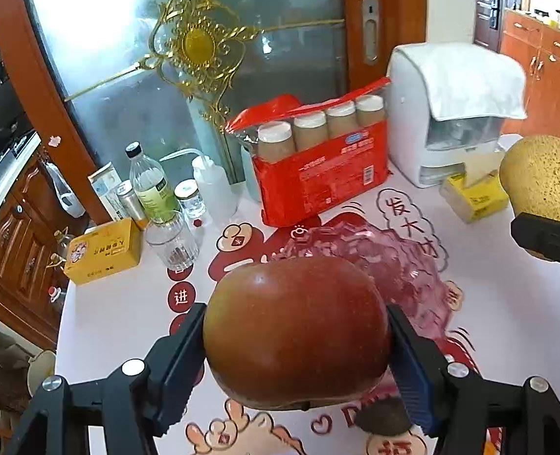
Okay, point (205, 338) versus point (379, 88): which one's closer to the camera?

Point (205, 338)

Give an estimate of the distance between point (122, 300) and point (468, 147).

0.745 m

How far is point (468, 147) from where the picture was taken?

0.504 m

I'd like the distance from the camera to point (308, 335).

0.079 m

Find out if point (69, 33) is farther than 0.2 m from the camera
Return a boolean.

True

